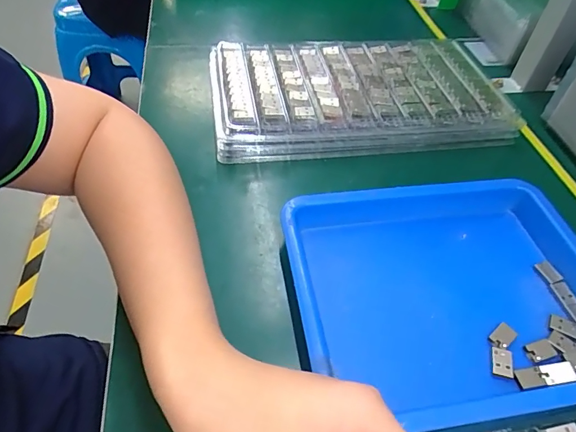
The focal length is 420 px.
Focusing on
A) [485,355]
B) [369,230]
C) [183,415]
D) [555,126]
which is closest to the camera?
[183,415]

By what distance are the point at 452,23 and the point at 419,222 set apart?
444mm

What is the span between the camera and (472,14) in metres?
0.60

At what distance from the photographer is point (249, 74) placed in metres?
0.44

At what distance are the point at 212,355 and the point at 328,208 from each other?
17.2 centimetres

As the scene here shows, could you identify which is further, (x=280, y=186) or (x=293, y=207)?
(x=280, y=186)

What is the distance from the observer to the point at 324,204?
1.059 ft

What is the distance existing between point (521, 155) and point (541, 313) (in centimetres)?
18.2

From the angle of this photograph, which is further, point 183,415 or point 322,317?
point 322,317

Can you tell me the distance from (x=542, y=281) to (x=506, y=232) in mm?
46

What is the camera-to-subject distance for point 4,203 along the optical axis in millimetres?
1232

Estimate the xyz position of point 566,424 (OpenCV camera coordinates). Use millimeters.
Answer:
(160, 120, 240)

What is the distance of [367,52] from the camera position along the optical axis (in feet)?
1.53

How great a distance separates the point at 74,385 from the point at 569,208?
47.2 cm

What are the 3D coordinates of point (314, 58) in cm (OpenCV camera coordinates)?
(3.0, -17.4, 46.1)

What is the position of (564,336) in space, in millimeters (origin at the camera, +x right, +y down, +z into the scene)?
(183, 80, 275)

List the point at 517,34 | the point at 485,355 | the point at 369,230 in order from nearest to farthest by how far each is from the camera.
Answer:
the point at 485,355 → the point at 369,230 → the point at 517,34

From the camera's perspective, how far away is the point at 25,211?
126.4 centimetres

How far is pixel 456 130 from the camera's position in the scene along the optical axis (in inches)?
15.66

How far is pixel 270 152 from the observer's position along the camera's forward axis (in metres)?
0.38

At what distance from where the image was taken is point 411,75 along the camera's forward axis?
1.449ft

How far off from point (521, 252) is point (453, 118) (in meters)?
0.15

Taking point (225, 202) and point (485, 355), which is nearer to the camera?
point (485, 355)
